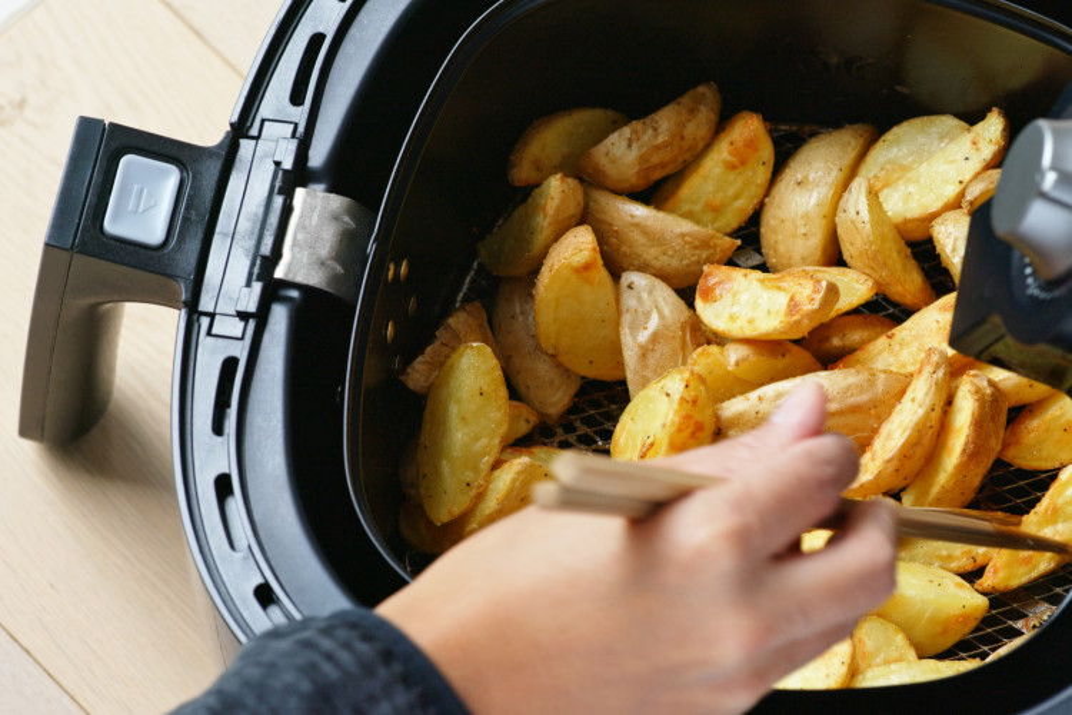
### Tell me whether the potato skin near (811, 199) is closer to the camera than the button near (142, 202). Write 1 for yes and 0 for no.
0

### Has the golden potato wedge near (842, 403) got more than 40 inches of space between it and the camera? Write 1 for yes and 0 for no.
0

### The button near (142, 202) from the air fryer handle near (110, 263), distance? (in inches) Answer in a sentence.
The button near (142, 202) and the air fryer handle near (110, 263) are 0.9 inches apart.

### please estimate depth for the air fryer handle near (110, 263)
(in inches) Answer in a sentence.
The air fryer handle near (110, 263) has a depth from the camera of 17.8 inches.

